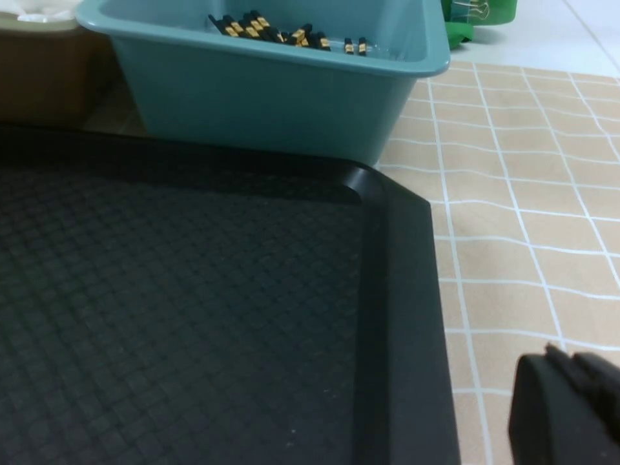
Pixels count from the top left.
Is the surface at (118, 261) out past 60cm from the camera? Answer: no
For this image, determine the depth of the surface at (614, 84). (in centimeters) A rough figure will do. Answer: 59cm
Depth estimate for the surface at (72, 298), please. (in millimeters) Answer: 310mm
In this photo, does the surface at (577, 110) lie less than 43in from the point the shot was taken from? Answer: yes
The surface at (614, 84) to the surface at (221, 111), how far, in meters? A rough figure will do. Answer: 0.43m
